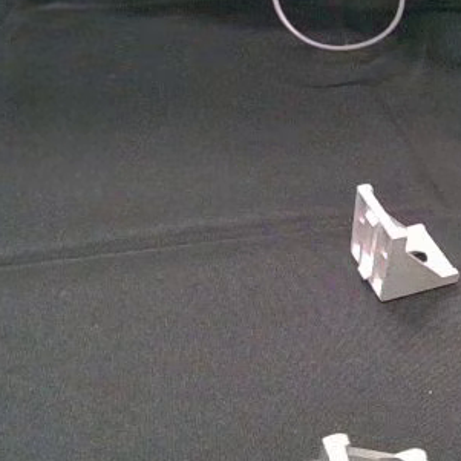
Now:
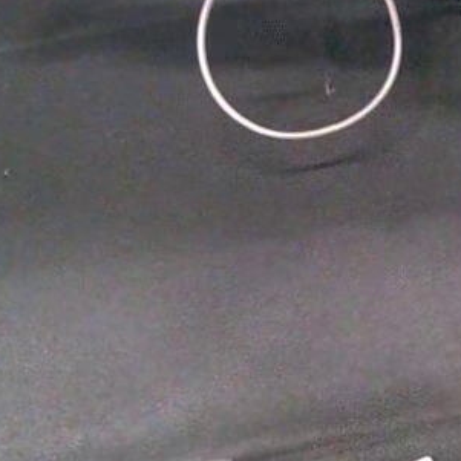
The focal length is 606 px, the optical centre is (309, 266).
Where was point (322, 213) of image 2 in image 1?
[344, 110]
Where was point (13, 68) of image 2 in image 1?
[109, 18]
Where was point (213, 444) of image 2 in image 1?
[275, 220]
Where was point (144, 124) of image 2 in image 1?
[213, 56]
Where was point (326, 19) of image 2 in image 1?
[343, 7]
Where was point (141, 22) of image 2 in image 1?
out of view
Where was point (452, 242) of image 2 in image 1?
[435, 131]
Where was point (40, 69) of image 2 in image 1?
[130, 20]
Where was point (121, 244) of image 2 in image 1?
[202, 118]
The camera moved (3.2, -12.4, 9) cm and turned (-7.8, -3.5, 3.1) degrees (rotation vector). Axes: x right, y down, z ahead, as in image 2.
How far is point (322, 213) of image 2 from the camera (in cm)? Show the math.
Same point in image 1: (344, 110)
Lens distortion: small
Corrected for the turn = (344, 110) rotated by (7.8, 3.5, -3.1) degrees = (373, 14)
Parallax in y = 14 - 213 = -199 px
Pixels from centre = 14 - 266 = -252 px
Depth = (focal length × move down - pixels from centre × move ahead) / parallax = (606 × (-12.4) - (-252) × 9) / (-199) = (-7514.4 - (-2268)) / (-199) = -5246.4 / (-199) = 26.4 cm
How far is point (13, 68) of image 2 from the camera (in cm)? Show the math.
Same point in image 1: (109, 18)
Lens distortion: small
Corrected for the turn = (109, 18) rotated by (7.8, 3.5, -3.1) degrees = (122, -67)
Parallax in y = -67 - 68 = -135 px
Pixels from centre = -67 - 266 = -333 px
Depth = (focal length × move down - pixels from centre × move ahead) / parallax = (606 × (-12.4) - (-333) × 9) / (-135) = (-7514.4 - (-2997)) / (-135) = -4517.4 / (-135) = 33.5 cm
